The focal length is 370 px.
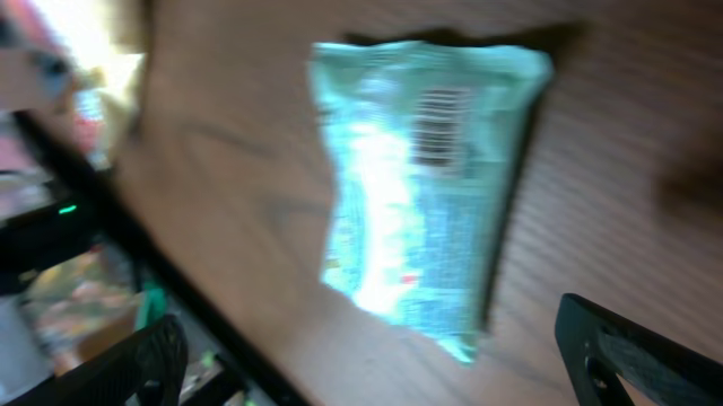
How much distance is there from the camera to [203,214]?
0.28m

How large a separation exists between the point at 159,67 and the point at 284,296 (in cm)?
17.5

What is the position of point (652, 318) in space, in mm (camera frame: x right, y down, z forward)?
(97, 39, 119)

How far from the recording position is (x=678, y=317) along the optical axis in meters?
0.11

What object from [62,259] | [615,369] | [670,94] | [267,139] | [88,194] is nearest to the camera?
[615,369]

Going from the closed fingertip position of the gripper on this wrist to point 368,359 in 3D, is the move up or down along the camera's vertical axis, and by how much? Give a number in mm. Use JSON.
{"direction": "down", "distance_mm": 62}

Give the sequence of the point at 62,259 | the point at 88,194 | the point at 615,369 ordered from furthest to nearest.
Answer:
the point at 88,194 → the point at 62,259 → the point at 615,369

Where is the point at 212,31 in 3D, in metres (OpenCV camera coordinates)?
(-0.077, -0.091, 0.194)

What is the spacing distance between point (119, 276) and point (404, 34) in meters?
0.41

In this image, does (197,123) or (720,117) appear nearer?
(720,117)

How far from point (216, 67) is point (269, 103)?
0.144ft

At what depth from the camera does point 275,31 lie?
0.552ft

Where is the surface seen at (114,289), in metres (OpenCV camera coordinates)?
(-0.279, 0.101, 0.417)

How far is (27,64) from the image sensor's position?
39.4 centimetres

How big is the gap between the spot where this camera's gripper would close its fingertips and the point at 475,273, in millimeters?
59

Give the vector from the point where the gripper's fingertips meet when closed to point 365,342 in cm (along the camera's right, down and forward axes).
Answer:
(0.5, 5.0, 12.6)

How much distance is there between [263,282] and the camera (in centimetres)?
26.7

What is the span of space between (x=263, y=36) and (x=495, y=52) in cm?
11.1

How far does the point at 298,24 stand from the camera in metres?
0.16

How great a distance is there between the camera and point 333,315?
0.23m

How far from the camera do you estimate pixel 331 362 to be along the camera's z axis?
0.25 meters

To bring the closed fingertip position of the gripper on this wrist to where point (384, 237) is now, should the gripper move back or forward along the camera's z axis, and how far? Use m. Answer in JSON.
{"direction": "forward", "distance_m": 0.044}

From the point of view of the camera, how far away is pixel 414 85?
11.8 centimetres

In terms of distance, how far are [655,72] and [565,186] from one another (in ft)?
0.13

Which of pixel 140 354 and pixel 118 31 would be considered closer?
pixel 140 354

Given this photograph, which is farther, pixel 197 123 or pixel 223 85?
pixel 197 123

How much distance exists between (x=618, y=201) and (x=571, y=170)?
1.6cm
